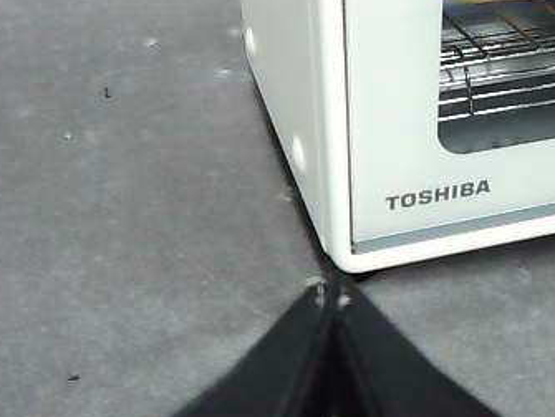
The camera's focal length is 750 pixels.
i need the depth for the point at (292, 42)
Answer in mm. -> About 276 mm.
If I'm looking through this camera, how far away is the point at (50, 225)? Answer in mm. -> About 374 mm.
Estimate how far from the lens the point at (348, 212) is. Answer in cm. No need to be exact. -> About 27 cm.
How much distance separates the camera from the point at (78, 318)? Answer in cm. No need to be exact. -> About 32 cm.
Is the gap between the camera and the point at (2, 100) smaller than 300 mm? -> No.
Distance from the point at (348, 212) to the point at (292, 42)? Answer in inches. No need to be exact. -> About 3 in.
